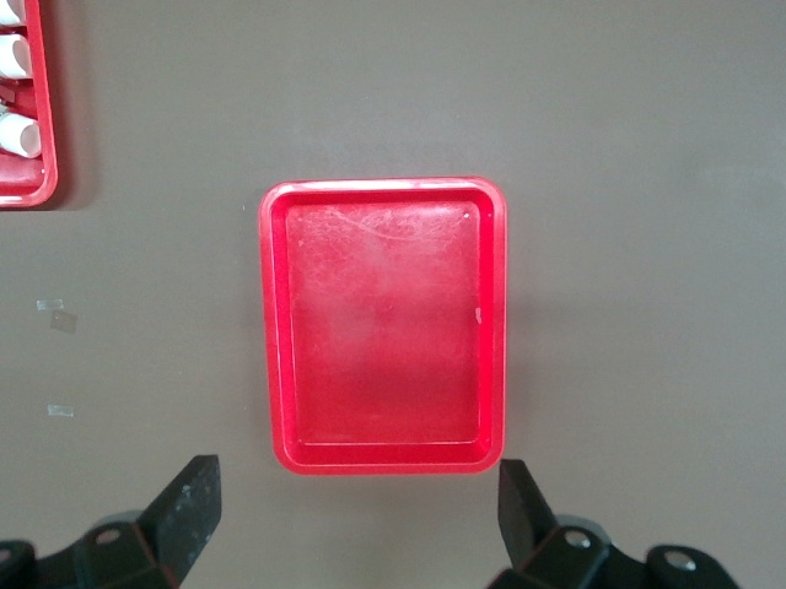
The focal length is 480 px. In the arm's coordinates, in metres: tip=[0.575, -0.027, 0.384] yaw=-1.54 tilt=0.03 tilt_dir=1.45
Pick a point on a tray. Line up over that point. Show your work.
Tray: pixel (383, 270)
Spot straight below the gripper: (394, 310)
Error right in the picture: about -0.011 m
Error up in the picture: about 0.046 m
Picture right, in the arm's axes = (cos(yaw), sin(yaw)) = (cos(-1.54), sin(-1.54)) = (0.031, -1.000)
Picture up, in the arm's axes = (-sin(yaw), cos(yaw)) = (1.000, 0.031)
Move = error right * picture right + error up * picture up = -0.011 * (0.031, -1.000) + 0.046 * (1.000, 0.031) = (0.046, 0.012) m
Target = tip + move = (0.575, -0.027) + (0.046, 0.012) = (0.621, -0.015) m
Distance to move = sqrt(0.046^2 + 0.012^2) = 0.048 m
Lined up before the move (within 0.02 m)? 0.048 >= 0.02, so no
